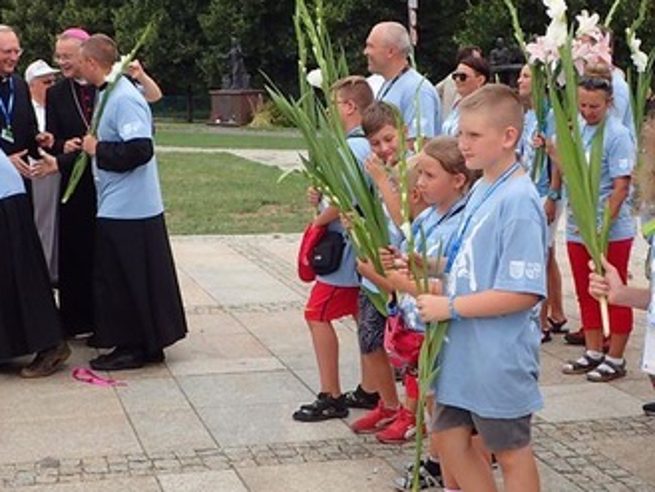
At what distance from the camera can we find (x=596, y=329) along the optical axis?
731cm

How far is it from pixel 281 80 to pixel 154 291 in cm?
3830

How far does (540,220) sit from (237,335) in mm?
4745

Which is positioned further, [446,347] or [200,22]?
[200,22]

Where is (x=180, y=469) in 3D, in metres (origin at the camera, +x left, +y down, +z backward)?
(0.65, 0.98, -5.50)

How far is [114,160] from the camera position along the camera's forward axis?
7.06m

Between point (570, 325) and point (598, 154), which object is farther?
point (570, 325)

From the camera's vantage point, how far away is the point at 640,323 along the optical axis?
8579mm

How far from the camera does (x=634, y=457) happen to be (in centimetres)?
561

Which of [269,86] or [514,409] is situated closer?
[514,409]

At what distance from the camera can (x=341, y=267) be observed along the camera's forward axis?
19.7ft

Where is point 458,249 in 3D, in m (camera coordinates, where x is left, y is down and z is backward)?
(-0.42, 0.01, -3.96)

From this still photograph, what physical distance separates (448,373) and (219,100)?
132 feet

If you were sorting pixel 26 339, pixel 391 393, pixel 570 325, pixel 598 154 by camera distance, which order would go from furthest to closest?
pixel 570 325 > pixel 26 339 > pixel 391 393 > pixel 598 154

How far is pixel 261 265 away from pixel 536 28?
81.7 feet

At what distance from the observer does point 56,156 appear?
7.92 m

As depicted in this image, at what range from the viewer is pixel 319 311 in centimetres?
612

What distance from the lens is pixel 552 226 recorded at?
767cm

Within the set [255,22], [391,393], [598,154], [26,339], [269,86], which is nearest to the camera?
[598,154]

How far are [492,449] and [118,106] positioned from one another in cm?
382

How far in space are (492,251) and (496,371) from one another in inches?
15.2

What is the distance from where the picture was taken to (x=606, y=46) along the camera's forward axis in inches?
165

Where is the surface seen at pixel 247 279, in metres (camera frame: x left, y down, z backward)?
(0.68, 0.29, -10.66)
